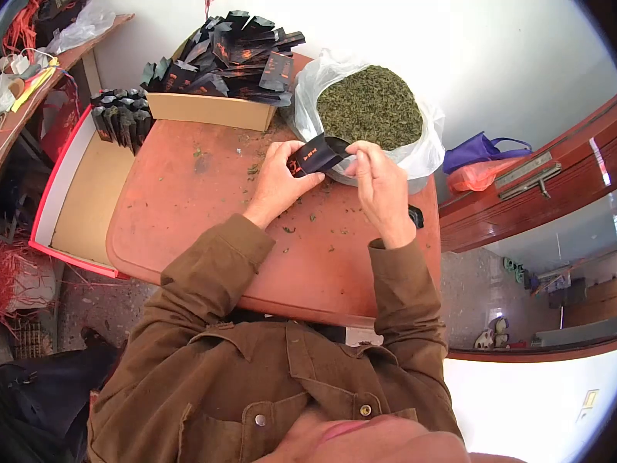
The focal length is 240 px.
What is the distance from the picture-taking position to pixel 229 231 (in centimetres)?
33.6

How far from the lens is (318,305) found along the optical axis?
1.387 feet

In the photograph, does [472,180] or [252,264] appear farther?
[472,180]

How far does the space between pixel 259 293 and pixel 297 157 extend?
0.242m

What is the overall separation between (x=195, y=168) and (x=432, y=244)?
1.899 ft

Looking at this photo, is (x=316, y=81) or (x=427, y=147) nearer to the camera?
(x=316, y=81)

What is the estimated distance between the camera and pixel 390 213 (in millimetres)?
292

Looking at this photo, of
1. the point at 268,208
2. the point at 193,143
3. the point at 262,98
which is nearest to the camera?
the point at 268,208

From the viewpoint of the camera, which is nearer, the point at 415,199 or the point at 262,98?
the point at 262,98

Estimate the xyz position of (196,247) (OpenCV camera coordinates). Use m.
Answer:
(-0.160, 0.024, 0.315)

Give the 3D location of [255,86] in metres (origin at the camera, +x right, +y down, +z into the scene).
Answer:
(-0.099, -0.285, 0.393)

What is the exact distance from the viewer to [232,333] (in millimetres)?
263

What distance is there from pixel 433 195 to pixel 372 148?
0.454 m

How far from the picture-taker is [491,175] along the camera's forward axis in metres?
0.589

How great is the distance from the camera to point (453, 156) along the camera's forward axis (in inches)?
30.11

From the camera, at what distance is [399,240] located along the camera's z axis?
0.314 metres

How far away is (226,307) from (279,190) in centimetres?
19.5

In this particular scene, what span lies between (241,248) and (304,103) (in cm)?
28.0

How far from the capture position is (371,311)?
450mm

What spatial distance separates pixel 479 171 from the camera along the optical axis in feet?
1.991

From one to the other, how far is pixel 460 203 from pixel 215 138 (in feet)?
2.586

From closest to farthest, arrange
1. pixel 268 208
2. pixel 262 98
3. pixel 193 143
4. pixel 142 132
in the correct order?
pixel 268 208 → pixel 262 98 → pixel 193 143 → pixel 142 132

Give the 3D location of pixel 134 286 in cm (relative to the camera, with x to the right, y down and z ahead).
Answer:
(-80.5, 26.1, 86.8)
